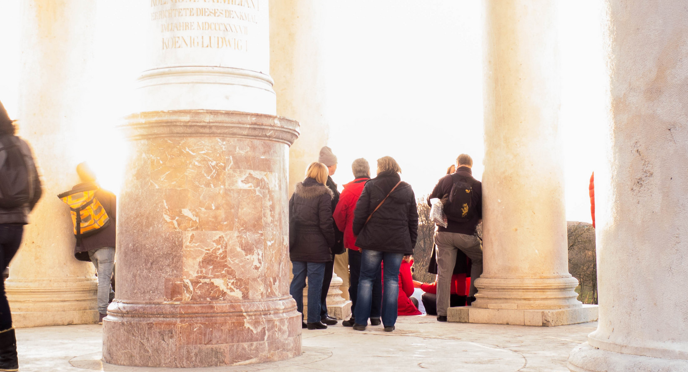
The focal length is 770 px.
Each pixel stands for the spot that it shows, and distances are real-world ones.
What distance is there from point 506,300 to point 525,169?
2.24 meters

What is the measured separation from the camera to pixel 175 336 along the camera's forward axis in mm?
7831

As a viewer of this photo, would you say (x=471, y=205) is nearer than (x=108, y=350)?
No

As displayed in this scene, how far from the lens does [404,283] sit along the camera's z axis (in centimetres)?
1491

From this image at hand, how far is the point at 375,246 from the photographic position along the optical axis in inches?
456

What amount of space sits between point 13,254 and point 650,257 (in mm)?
6114

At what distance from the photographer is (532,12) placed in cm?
1309

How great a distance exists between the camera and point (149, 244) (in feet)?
26.5

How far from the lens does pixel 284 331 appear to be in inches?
331

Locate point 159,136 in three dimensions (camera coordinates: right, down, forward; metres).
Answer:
(-1.95, -0.52, 8.13)

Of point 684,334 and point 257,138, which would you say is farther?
point 257,138

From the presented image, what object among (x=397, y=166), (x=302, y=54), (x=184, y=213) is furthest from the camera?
(x=302, y=54)

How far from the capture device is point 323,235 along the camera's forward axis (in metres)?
11.9

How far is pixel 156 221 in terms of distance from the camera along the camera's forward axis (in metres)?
8.05

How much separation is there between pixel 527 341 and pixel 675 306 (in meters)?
6.34

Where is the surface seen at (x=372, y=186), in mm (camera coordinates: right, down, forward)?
(430, 3, 11707)

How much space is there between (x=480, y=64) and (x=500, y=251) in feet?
11.2

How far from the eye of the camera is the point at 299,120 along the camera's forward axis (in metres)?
14.8

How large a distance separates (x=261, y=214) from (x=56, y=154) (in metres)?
6.69

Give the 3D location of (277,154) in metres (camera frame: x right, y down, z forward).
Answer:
(-0.74, -0.35, 8.64)

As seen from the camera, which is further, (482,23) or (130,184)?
(482,23)

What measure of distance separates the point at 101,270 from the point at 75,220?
95cm

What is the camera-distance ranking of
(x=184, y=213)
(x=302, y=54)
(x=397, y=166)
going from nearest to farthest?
(x=184, y=213) < (x=397, y=166) < (x=302, y=54)
